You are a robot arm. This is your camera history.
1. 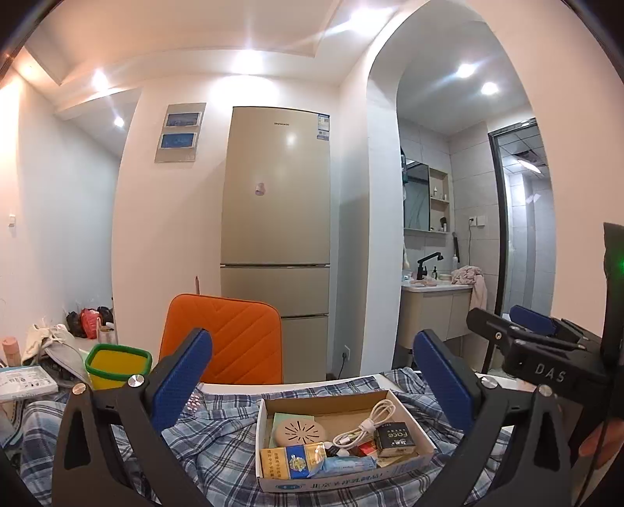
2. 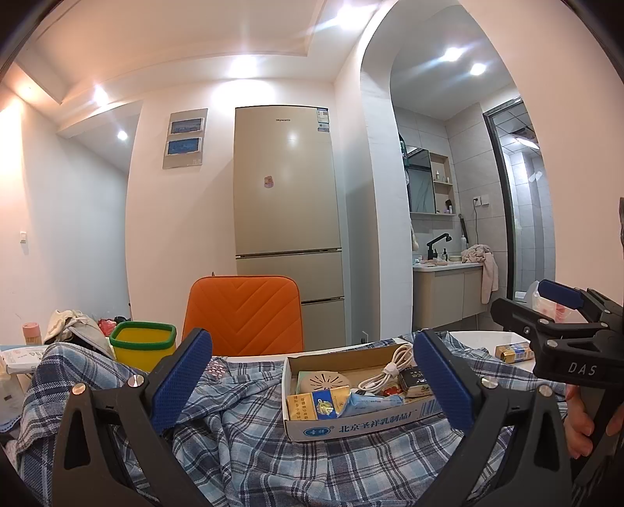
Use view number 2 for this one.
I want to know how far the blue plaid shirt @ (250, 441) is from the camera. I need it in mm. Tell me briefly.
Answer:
The camera is 231 millimeters from the blue plaid shirt @ (250, 441).
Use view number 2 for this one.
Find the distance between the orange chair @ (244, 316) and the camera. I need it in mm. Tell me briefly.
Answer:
Somewhere near 604 millimeters.
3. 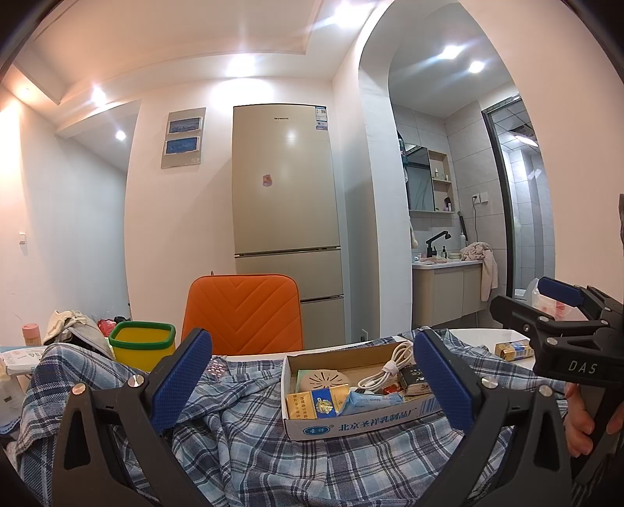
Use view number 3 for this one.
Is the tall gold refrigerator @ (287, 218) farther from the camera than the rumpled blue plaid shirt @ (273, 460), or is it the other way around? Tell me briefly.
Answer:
The tall gold refrigerator, it's more distant.
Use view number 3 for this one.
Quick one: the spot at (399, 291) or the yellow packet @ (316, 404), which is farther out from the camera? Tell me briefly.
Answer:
Farther: the spot at (399, 291)
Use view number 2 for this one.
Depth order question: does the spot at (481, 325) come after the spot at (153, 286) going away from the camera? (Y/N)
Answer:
Y
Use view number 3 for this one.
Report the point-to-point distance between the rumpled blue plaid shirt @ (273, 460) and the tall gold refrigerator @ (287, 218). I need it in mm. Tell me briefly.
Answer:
approx 1038 millimeters
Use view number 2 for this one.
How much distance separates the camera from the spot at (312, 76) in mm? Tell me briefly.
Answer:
It's 1624 millimeters away.
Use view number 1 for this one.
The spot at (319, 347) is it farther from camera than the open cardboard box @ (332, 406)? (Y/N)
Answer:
Y
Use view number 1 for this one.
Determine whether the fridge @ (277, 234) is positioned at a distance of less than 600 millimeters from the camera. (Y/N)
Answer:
N
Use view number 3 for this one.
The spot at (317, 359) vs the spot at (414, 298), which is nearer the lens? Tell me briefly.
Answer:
Looks like the spot at (317, 359).
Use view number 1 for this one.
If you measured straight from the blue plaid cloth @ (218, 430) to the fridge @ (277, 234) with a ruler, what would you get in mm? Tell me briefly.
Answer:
893 millimeters or so.
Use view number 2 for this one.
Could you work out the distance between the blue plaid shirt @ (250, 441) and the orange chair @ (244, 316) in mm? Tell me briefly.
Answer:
Best guess: 393 millimeters.
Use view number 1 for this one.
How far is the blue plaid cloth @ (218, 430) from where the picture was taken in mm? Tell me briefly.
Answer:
About 296 millimeters.
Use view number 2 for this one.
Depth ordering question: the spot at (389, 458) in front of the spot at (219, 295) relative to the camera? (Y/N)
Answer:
Y
